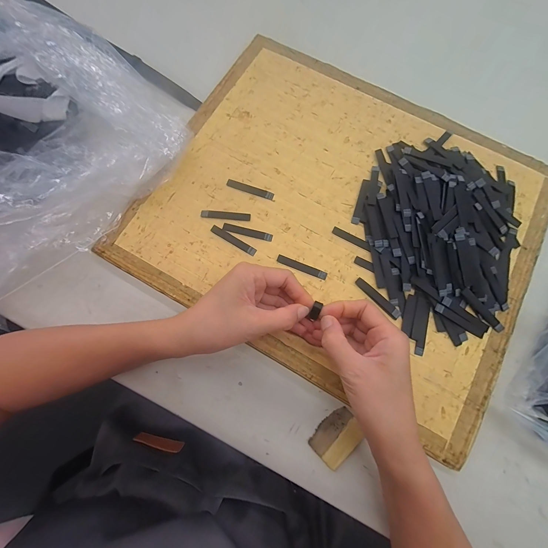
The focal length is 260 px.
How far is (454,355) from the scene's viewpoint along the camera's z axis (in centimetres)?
28.6

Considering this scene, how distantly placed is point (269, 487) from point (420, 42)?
72.5 cm

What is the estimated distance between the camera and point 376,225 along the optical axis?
0.315 m

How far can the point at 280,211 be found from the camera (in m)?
0.325

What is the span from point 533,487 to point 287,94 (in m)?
0.538

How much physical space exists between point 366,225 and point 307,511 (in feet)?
1.288

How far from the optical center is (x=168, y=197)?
0.328 m

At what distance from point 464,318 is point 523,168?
222mm

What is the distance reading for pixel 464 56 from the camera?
45.0 centimetres

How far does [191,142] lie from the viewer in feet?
1.124

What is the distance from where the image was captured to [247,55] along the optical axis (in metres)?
0.385

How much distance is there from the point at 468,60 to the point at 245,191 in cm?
47.0

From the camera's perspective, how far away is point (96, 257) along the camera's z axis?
12.21 inches

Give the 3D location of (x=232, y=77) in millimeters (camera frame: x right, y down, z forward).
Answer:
(-58, -278, 373)

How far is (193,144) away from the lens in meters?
0.343

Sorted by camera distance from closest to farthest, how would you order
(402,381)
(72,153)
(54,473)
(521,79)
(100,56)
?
(402,381) < (72,153) < (100,56) < (54,473) < (521,79)

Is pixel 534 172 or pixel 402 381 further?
pixel 534 172

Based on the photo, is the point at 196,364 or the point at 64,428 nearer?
the point at 196,364

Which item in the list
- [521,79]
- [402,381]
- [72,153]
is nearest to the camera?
[402,381]

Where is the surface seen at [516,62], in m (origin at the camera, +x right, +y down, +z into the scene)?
(0.403, -0.352, 0.437)

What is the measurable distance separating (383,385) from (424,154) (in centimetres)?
29.3

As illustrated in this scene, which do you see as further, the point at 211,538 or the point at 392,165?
the point at 392,165

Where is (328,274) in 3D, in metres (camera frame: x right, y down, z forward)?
(0.064, 0.000, 0.308)
